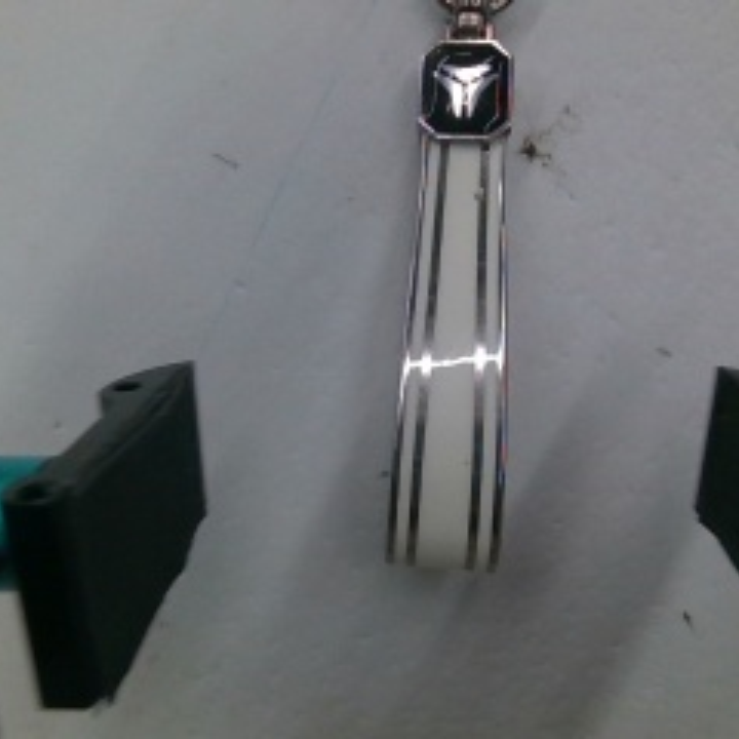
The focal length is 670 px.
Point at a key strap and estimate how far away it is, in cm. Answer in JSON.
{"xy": [448, 355], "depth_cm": 10.9}
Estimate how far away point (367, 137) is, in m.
0.123
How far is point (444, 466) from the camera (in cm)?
10.6
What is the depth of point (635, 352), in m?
0.119
